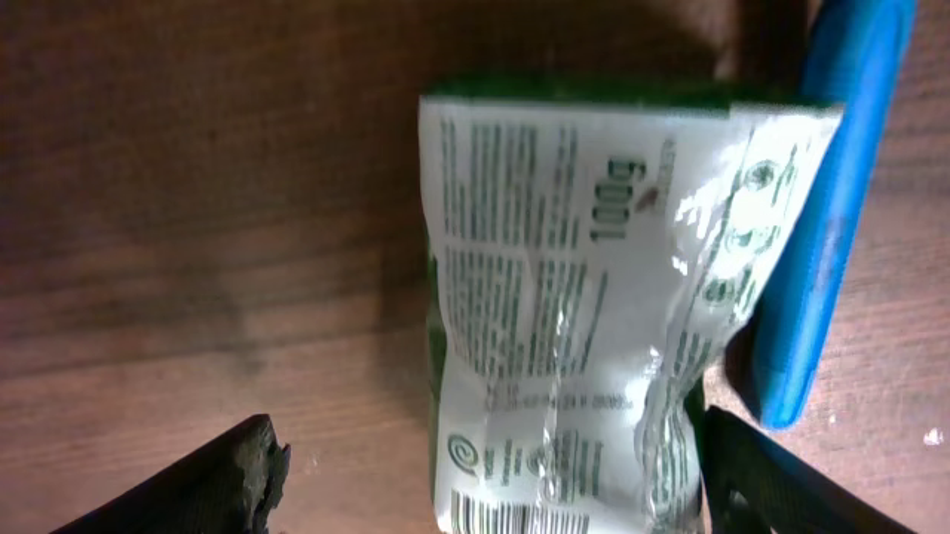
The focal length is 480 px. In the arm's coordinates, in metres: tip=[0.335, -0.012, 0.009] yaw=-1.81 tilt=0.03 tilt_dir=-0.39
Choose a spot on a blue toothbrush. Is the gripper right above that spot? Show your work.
Blue toothbrush: at (863, 27)
Spot straight below the gripper: (469, 442)
Error right in the image ≈ 0.054 m
Error up in the image ≈ 0.074 m
Image right, in the arm's axes = (cos(yaw), sin(yaw)) = (cos(-1.81), sin(-1.81)) = (-0.237, -0.972)
Image up, in the arm's axes = (-sin(yaw), cos(yaw)) = (0.972, -0.237)
Move = error right · image right + error up · image up = 0.054 · (-0.237, -0.972) + 0.074 · (0.972, -0.237) = (0.059, -0.070) m
Target = tip + move = (0.335, -0.012) + (0.059, -0.070) = (0.394, -0.082) m
Length of the move = √(0.059² + (-0.070)²) = 0.092 m
Lined up (within 0.02 m)? 0.092 ≥ 0.02, so no
